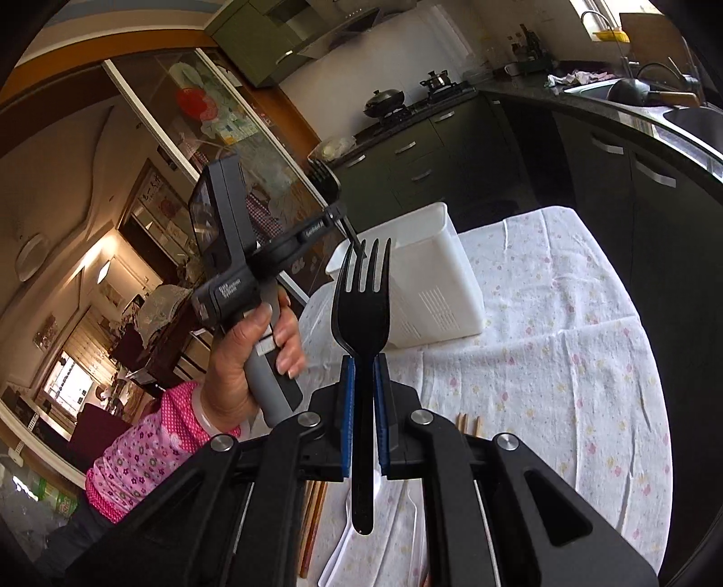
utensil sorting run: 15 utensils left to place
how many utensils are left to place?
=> There are 15 utensils left to place.
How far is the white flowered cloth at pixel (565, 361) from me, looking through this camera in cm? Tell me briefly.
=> Its depth is about 22.8 centimeters.
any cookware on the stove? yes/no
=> Yes, on the stovetop.
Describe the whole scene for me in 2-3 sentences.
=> This is a home kitchen with dark green cabinets, a stove and a sink, next to a table covered with a pale patterned cloth. A white plastic container stands on the table with utensils near the front edge, and a black fork is held up in front of the camera. On the left, a hand in a pink patterned sleeve holds a grey and black handheld device.
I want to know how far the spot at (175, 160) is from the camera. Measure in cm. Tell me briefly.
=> 90.5 centimeters or so.
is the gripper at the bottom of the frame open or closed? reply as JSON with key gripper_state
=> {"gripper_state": "closed"}
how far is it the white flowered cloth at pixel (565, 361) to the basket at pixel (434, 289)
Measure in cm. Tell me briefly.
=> Around 16.8 centimeters.
